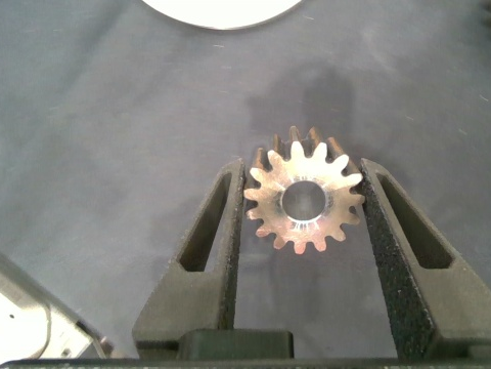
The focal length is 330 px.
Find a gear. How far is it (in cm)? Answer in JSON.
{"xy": [305, 168], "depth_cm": 10.6}
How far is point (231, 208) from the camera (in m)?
0.094
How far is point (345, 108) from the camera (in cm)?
18.8
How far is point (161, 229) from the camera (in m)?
0.224
